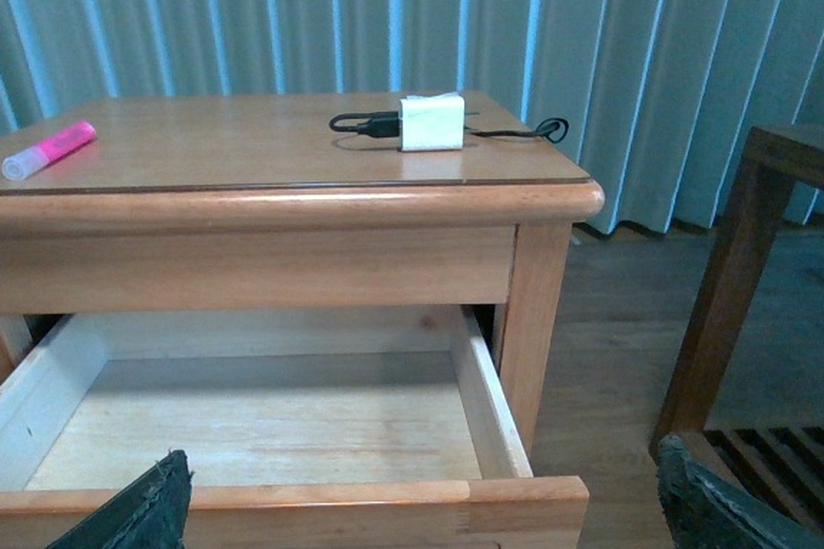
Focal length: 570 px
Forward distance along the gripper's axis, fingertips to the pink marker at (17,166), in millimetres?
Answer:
303
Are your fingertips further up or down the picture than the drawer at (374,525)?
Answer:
Up
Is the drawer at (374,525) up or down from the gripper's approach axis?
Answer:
down
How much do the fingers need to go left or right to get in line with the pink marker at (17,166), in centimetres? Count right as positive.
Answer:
-24.0
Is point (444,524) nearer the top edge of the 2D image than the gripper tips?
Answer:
No
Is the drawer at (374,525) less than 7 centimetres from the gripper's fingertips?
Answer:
No
